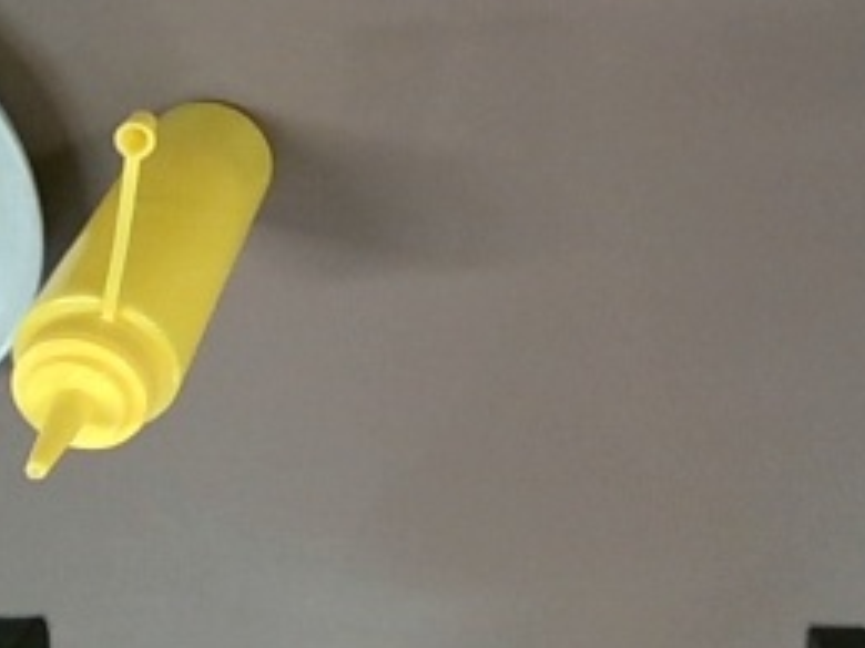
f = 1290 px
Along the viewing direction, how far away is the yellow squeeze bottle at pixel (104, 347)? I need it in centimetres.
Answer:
34.2 centimetres
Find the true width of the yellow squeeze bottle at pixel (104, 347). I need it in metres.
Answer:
0.045 metres
